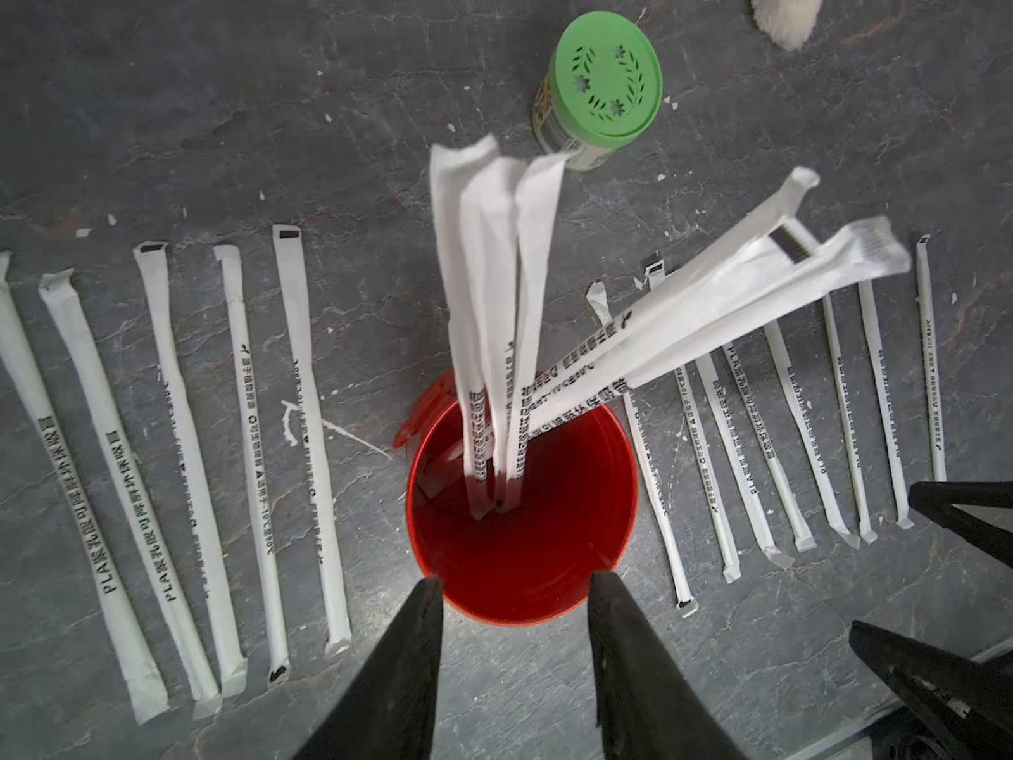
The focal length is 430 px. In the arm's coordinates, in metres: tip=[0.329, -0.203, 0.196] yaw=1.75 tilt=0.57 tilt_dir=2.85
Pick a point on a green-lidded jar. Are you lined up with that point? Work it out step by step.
Green-lidded jar: at (601, 90)
Spot straight below the gripper: (437, 460)
Error right in the picture: about 0.085 m
Error up in the picture: about 0.202 m
Picture right, in the arm's axes = (cos(yaw), sin(yaw)) = (cos(1.75), sin(1.75)) = (-0.178, 0.984)
Picture up, in the arm's axes = (-sin(yaw), cos(yaw)) = (-0.984, -0.178)
Move = error right * picture right + error up * picture up = 0.085 * (-0.178, 0.984) + 0.202 * (-0.984, -0.178) = (-0.214, 0.048) m
Goal = tip + move = (0.329, -0.203) + (-0.214, 0.048) = (0.115, -0.155) m
Length of the move = sqrt((-0.214)^2 + 0.048^2) = 0.219 m
Lined up (within 0.02 m)? 0.219 >= 0.02, so no
